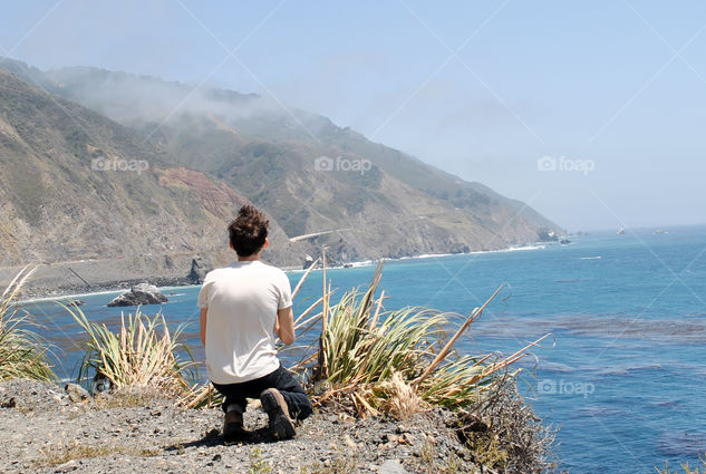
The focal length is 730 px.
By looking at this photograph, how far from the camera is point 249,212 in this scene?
4899mm

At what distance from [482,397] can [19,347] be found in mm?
6262

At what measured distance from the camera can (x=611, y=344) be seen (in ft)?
111

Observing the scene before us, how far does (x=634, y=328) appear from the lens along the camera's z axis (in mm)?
39368

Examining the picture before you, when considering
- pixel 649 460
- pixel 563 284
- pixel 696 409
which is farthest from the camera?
pixel 563 284

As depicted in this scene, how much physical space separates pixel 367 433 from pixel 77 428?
7.67ft

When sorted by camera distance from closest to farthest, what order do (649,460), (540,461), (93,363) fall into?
1. (540,461)
2. (93,363)
3. (649,460)

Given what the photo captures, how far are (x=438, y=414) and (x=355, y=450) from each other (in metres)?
1.05

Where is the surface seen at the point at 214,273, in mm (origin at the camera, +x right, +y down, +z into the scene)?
(-918, 242, 4849)

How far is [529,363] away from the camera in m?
23.8

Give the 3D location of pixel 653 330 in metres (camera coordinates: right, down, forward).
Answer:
(15.18, 4.71, 38.33)

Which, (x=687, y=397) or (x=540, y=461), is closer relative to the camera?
(x=540, y=461)

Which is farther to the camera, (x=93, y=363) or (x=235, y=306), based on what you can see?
(x=93, y=363)

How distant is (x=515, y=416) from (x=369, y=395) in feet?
3.58

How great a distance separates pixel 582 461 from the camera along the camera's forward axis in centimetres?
1592

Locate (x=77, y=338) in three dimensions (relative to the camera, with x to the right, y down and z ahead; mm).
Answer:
(-13078, 4806, 34647)

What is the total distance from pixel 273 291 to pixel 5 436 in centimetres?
254

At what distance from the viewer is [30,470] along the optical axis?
14.7ft

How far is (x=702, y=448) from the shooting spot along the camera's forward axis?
17.3m

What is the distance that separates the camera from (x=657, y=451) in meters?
16.9

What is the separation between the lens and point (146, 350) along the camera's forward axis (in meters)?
7.96

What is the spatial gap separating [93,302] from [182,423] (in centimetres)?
7413

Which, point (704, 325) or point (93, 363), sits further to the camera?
point (704, 325)
